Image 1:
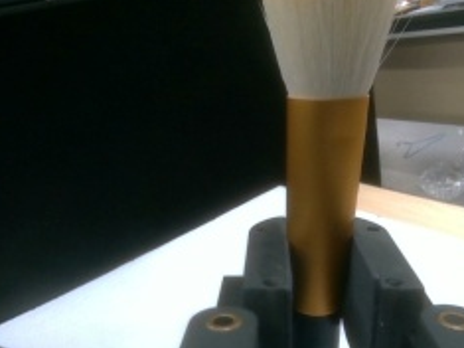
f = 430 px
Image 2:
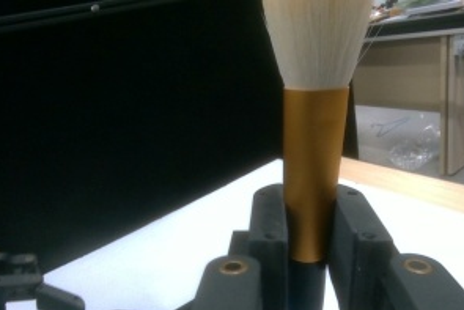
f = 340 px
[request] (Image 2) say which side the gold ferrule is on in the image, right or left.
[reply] right
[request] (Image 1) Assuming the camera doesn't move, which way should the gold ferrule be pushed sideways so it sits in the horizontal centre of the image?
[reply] left
